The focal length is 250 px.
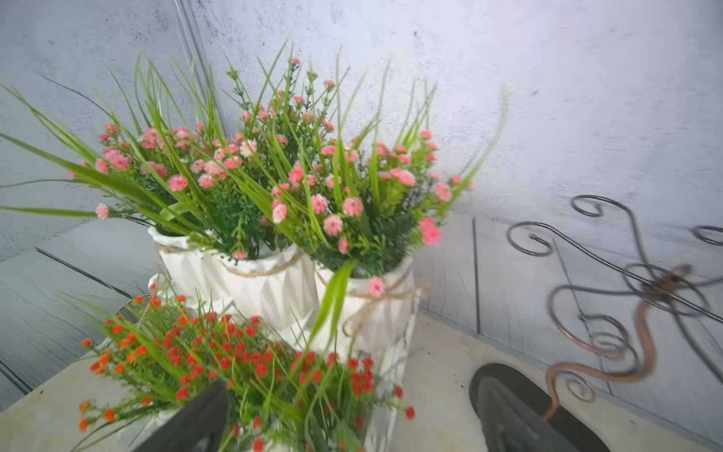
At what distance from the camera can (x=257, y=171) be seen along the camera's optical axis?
0.16 meters

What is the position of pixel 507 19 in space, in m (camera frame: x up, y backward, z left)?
(0.244, -0.303, -0.180)

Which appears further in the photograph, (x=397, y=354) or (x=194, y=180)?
(x=397, y=354)

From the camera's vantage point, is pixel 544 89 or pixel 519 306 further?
pixel 519 306

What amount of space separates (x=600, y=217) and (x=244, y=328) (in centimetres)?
46.3

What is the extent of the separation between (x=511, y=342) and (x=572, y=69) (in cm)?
44.3

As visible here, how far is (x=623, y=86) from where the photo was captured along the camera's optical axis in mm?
273

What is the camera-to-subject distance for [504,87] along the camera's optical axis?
1.105ft

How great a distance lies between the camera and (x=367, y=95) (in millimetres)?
447

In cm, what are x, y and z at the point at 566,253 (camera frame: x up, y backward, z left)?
(-2.2, -39.0, -32.5)

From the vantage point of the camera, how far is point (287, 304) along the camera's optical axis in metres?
0.24

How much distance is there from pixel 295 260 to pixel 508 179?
0.35m

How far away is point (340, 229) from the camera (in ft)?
0.49

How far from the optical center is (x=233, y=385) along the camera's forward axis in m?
0.19

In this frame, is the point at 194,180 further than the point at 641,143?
No

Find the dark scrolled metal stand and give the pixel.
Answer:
(641, 289)

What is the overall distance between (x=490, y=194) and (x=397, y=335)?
304mm

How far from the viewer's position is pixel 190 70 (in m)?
0.59
